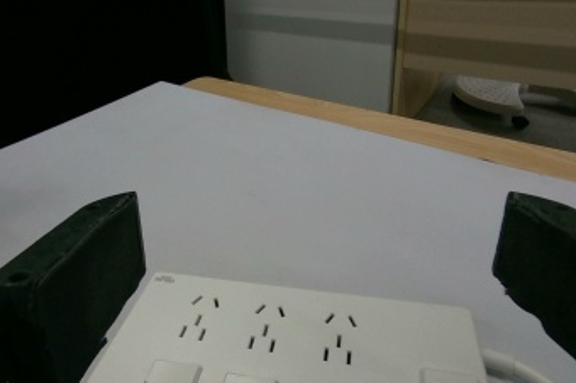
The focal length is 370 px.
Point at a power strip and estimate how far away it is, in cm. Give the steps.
Location: (210, 331)
Opposite edges: (121, 327), (473, 327)
Size in pixels = 473 - 121 = 352 px
Physical size: about 21.2 cm
Depth = focal length * physical size / size in pixels = 370 * 21.2 / 352 = 22.3 cm
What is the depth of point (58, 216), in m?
0.37
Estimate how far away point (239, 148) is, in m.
0.45
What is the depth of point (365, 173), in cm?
38.7
